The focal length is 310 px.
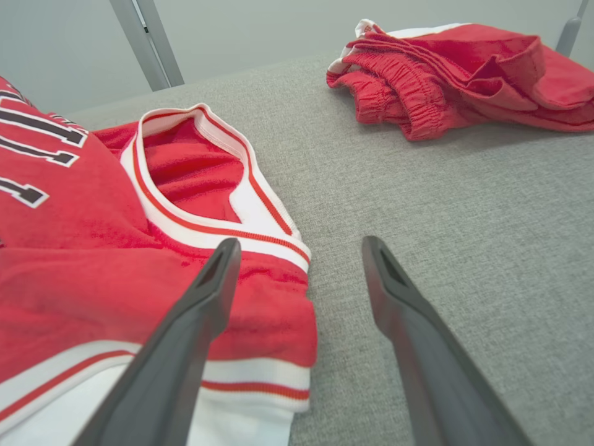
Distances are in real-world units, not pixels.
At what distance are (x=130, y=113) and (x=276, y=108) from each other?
15.5 centimetres

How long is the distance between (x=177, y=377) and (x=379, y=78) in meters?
0.221

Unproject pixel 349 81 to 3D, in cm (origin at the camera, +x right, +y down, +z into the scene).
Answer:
(4.0, -10.7, 23.0)

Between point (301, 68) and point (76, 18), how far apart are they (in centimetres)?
47.0

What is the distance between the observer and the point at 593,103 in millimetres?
193

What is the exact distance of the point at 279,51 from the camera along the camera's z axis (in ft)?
2.061

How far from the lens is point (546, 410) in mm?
114

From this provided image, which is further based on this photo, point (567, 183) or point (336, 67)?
point (336, 67)

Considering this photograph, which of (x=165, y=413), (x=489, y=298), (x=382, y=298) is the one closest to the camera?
(x=165, y=413)

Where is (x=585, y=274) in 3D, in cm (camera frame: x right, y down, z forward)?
(13.9, 2.5, 14.4)

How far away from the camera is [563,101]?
0.190m

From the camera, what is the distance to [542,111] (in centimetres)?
19.8

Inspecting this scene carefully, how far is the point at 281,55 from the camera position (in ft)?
2.081

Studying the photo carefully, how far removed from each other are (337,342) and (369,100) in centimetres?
15.9

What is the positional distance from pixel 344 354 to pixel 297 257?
0.047 metres

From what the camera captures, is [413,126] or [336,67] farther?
[336,67]

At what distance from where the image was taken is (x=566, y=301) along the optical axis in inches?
5.41

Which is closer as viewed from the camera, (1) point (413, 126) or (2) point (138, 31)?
(1) point (413, 126)

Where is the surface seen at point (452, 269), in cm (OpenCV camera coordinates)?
(7.7, 2.3, 15.1)

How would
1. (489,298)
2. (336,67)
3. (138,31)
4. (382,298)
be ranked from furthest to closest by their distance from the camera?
(138,31) > (336,67) > (489,298) > (382,298)

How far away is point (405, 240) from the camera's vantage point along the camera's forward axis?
0.537 ft

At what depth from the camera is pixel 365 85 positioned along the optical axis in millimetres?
215

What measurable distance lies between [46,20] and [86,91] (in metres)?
0.132
